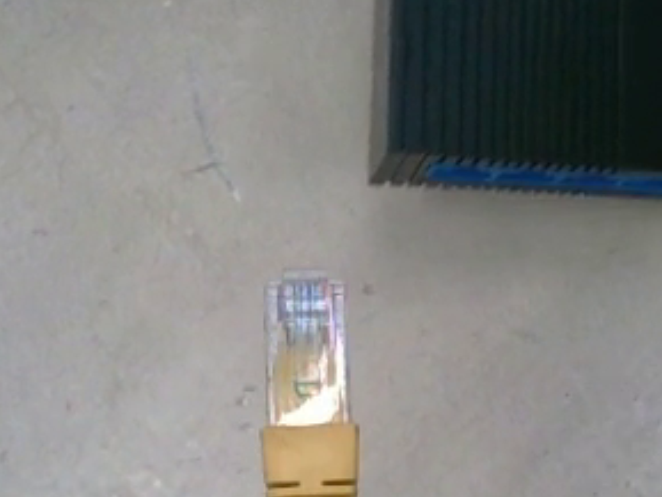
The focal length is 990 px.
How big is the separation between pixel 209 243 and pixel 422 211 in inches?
2.27

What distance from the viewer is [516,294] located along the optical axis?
0.877 ft

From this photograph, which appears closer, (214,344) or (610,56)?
(610,56)

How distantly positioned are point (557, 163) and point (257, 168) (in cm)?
8.8

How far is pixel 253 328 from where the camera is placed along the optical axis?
0.871 ft

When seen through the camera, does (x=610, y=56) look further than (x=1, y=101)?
No

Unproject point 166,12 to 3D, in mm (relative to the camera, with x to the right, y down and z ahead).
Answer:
(-43, -61, 271)

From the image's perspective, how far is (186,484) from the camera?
0.861ft

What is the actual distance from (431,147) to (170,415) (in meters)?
0.107

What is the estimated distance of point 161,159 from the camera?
26.8cm

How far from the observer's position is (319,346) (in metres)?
0.135

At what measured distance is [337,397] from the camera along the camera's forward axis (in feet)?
0.436

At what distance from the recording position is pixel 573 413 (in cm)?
26.5

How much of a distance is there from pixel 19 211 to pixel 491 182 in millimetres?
126

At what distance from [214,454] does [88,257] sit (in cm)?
6.2

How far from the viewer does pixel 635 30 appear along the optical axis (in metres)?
0.216

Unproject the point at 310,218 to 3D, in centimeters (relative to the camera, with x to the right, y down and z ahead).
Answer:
(-0.5, -0.7, 26.8)

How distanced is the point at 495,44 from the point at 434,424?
0.105 meters

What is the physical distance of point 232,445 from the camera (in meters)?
0.263

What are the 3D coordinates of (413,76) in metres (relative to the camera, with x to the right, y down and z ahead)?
(0.018, -0.035, 0.211)
